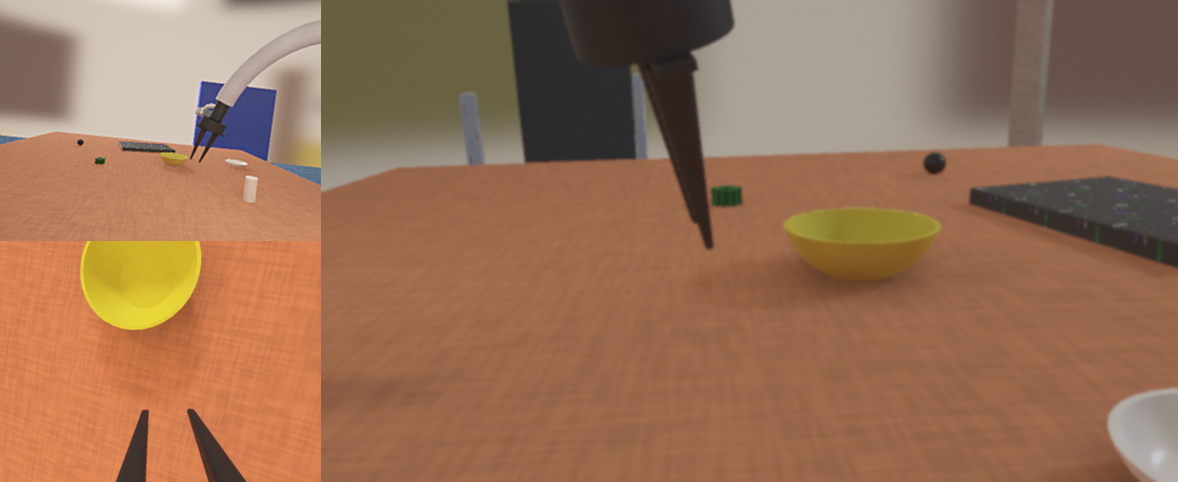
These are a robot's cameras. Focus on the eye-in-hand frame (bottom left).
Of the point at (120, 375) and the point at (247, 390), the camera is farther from the point at (120, 375).
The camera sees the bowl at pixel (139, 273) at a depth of 7.6 in.
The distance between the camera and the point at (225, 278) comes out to 7.1 in.
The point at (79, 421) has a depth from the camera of 8.5 in.
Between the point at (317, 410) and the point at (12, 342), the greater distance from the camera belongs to the point at (12, 342).
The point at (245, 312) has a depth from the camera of 7.0 in.
